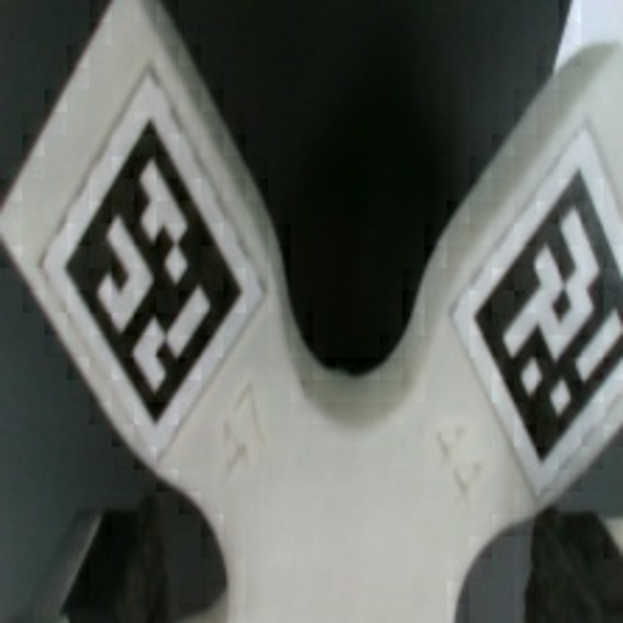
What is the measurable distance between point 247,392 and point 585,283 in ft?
0.188

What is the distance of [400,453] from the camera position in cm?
7.7

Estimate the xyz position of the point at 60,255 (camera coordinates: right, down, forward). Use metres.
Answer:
(-0.040, -0.005, 0.071)

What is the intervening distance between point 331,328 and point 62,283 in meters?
0.060

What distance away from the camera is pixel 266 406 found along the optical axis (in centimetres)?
7.6

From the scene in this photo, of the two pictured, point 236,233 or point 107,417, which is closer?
point 236,233

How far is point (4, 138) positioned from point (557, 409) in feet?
0.403

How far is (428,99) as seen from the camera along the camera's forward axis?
4.05 inches

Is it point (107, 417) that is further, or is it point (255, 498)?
point (107, 417)

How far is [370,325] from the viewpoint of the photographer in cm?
11.2

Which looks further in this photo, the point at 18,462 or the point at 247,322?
the point at 18,462

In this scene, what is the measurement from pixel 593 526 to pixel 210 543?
90 millimetres

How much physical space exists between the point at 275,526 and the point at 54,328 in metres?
0.070

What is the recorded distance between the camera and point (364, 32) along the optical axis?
101 millimetres

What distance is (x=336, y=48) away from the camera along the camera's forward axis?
10.1cm

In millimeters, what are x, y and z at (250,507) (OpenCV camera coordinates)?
(-11, 20, 79)

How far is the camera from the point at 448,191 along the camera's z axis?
4.19 inches

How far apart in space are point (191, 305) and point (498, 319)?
0.051 m

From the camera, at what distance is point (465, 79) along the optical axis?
0.102 meters

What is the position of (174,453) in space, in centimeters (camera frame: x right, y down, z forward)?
(-2.4, 1.4, 7.7)

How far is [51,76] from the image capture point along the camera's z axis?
103 mm
